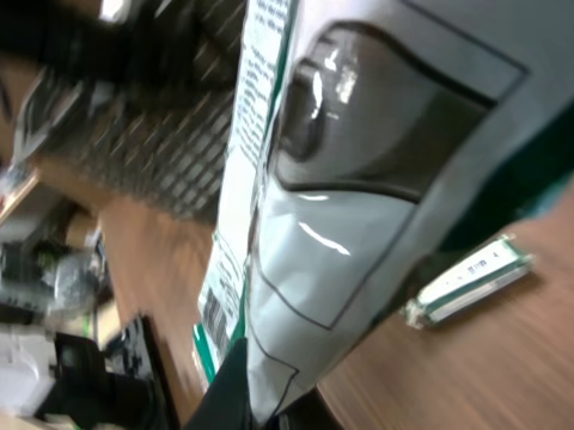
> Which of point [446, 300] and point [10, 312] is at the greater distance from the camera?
point [10, 312]
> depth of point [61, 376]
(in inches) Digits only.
14.1
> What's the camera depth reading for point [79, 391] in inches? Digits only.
14.4
